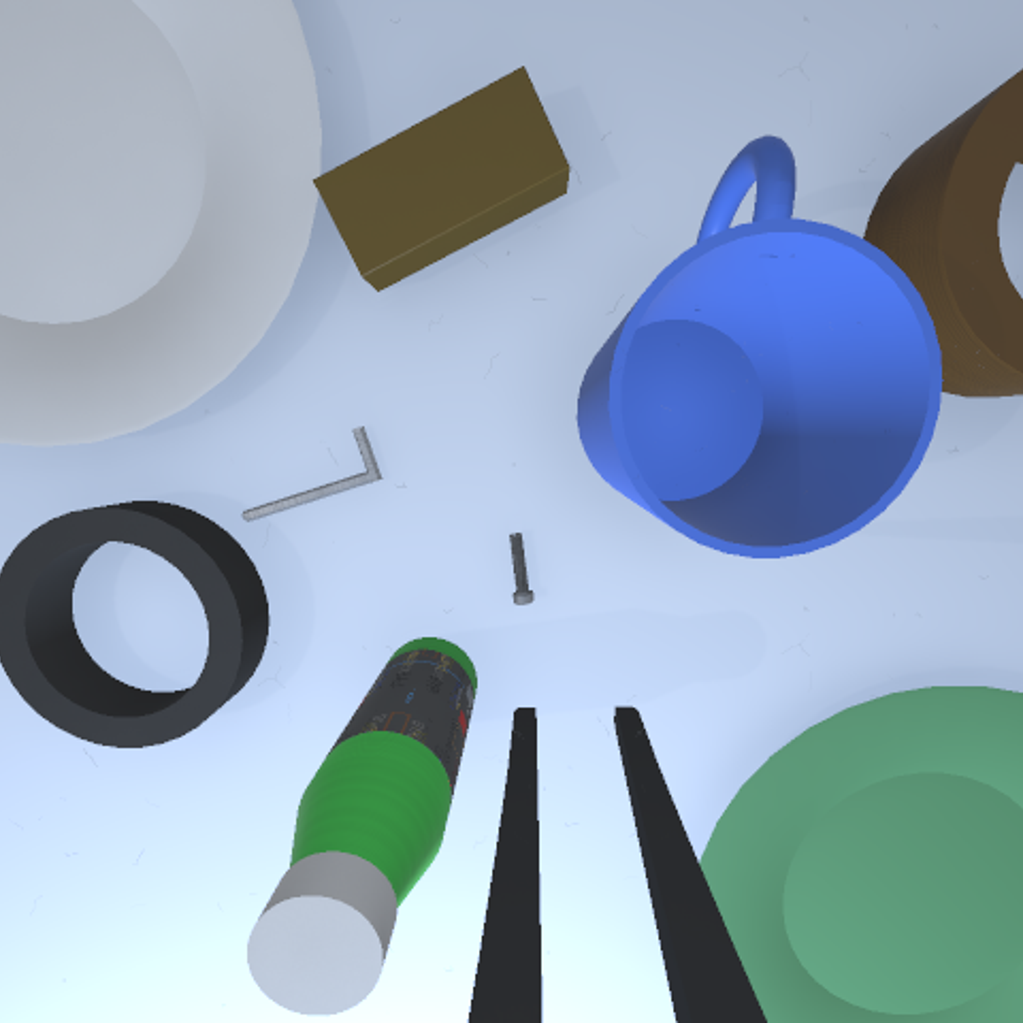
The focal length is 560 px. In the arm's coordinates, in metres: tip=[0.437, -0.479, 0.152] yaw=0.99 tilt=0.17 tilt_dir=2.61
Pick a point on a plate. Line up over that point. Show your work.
Plate: at (949, 866)
Going straight down, the gripper lands at: (554, 573)
Error right in the picture ≈ 0.188 m
Error up in the picture ≈ -0.144 m
Picture right, in the arm's axes = (cos(yaw), sin(yaw)) = (cos(0.99), sin(0.99)) = (0.549, 0.836)
Picture up, in the arm's axes = (-sin(yaw), cos(yaw)) = (-0.836, 0.549)
Move = error right × picture right + error up × picture up = 0.188 × (0.549, 0.836) + (-0.144) × (-0.836, 0.549) = (0.224, 0.078) m
Goal = tip + move = (0.437, -0.479) + (0.224, 0.078) = (0.661, -0.401) m
Length of the move = √(0.224² + 0.078²) = 0.237 m
Lined up already (within 0.02 m)? 0.237 ≥ 0.02, so no
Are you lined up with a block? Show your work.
Block: at (446, 182)
Going straight down, the gripper lands at: (554, 573)
Error right in the picture ≈ -0.041 m
Error up in the picture ≈ 0.156 m
Picture right, in the arm's axes = (cos(yaw), sin(yaw)) = (cos(0.99), sin(0.99)) = (0.549, 0.836)
Picture up, in the arm's axes = (-sin(yaw), cos(yaw)) = (-0.836, 0.549)
Move = error right × picture right + error up × picture up = -0.041 × (0.549, 0.836) + 0.156 × (-0.836, 0.549) = (-0.153, 0.051) m
Goal = tip + move = (0.437, -0.479) + (-0.153, 0.051) = (0.284, -0.428) m
Length of the move = √((-0.153)² + 0.051²) = 0.161 m
Lined up (within 0.02 m)? 0.161 ≥ 0.02, so no
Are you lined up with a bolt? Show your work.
Bolt: at (521, 572)
Going straight down, the gripper lands at: (554, 573)
Error right in the picture ≈ -0.016 m
Error up in the picture ≈ 0.002 m
Picture right, in the arm's axes = (cos(yaw), sin(yaw)) = (cos(0.99), sin(0.99)) = (0.549, 0.836)
Picture up, in the arm's axes = (-sin(yaw), cos(yaw)) = (-0.836, 0.549)
Move = error right × picture right + error up × picture up = -0.016 × (0.549, 0.836) + 0.002 × (-0.836, 0.549) = (-0.010, -0.012) m
Goal = tip + move = (0.437, -0.479) + (-0.010, -0.012) = (0.427, -0.491) m
Length of the move = √((-0.010)² + (-0.012)²) = 0.016 m
Lined up (within 0.02 m)? 0.016 < 0.02, so yes
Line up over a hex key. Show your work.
Hex key: at (325, 489)
Going straight down, the gripper lands at: (554, 573)
Error right in the picture ≈ -0.100 m
Error up in the picture ≈ 0.040 m
Picture right, in the arm's axes = (cos(yaw), sin(yaw)) = (cos(0.99), sin(0.99)) = (0.549, 0.836)
Picture up, in the arm's axes = (-sin(yaw), cos(yaw)) = (-0.836, 0.549)
Move = error right × picture right + error up × picture up = -0.100 × (0.549, 0.836) + 0.040 × (-0.836, 0.549) = (-0.088, -0.062) m
Goal = tip + move = (0.437, -0.479) + (-0.088, -0.062) = (0.349, -0.541) m
Length of the move = √((-0.088)² + (-0.062)²) = 0.108 m
Lined up already (within 0.02 m)? 0.108 ≥ 0.02, so no
